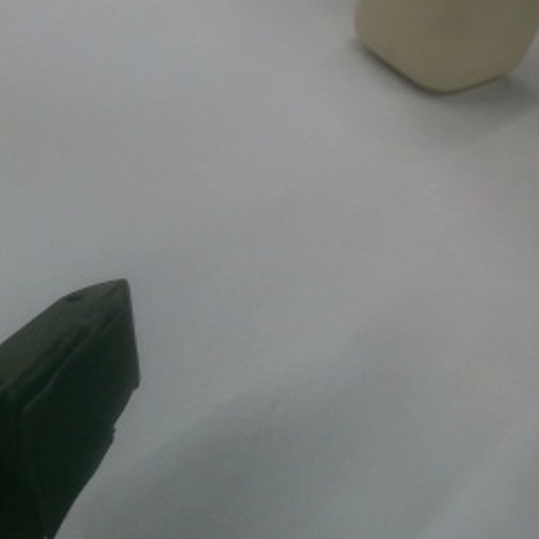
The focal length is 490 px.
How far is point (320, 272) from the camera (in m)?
0.169
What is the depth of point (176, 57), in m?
0.246
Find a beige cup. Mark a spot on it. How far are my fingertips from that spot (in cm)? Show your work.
Where the fingertips would meet: at (345, 302), depth ≈ 11.4 cm
Beige cup: at (452, 41), depth ≈ 22.9 cm
Forward = object depth - fingertip depth = 22.9 - 11.4 = 11.5 cm
Right of the fingertips ≈ 6.0 cm
Down from the fingertips ≈ -11.5 cm
Distance = sqrt(forward^2 + right^2 + down^2) = sqrt(11.5^2 + 6.0^2 + (-11.5)^2) = 17.3 cm
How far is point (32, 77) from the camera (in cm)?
21.7
